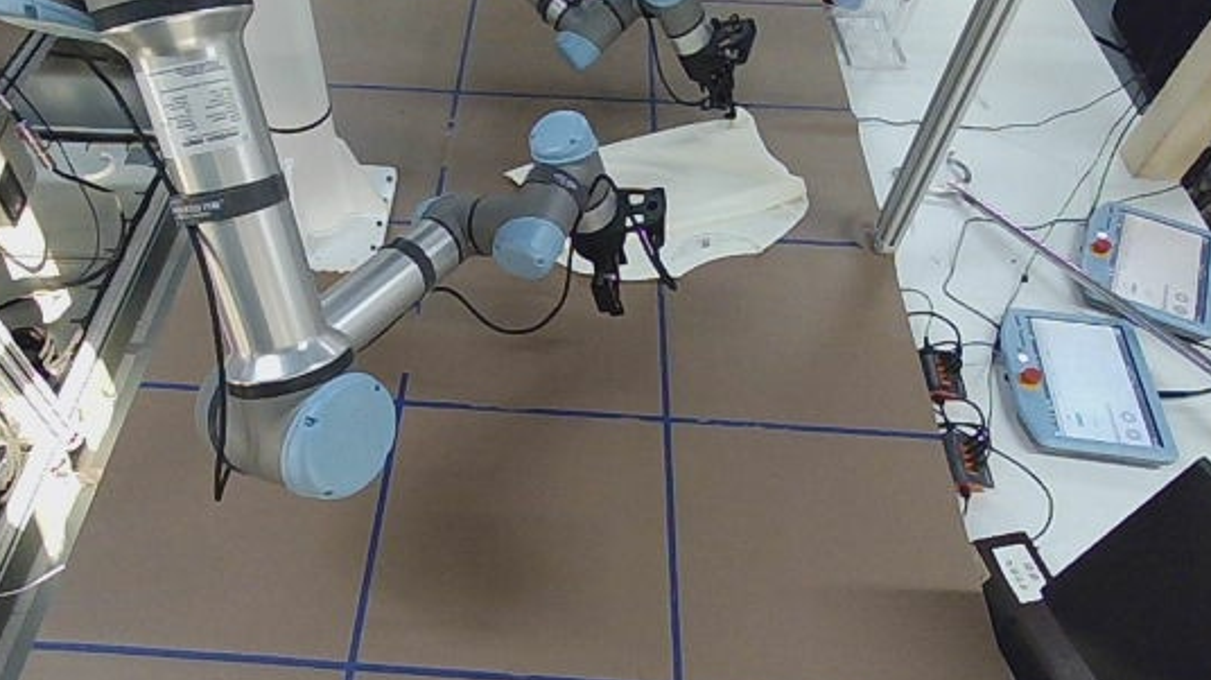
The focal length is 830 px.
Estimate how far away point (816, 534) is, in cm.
112.7
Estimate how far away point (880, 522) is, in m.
1.14
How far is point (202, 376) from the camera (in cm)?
127.1
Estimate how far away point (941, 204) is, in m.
1.67
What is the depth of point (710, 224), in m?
1.47
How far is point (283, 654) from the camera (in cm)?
103.0
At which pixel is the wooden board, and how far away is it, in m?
(1194, 109), 1.591 m
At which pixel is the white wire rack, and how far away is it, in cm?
(870, 32), 200.9 cm
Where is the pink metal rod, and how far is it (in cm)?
(1094, 279), 150.2 cm
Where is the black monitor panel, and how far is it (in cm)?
(1151, 597), 86.1 cm
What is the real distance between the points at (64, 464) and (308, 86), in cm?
135.7
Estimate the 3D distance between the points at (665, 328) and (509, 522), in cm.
43.6
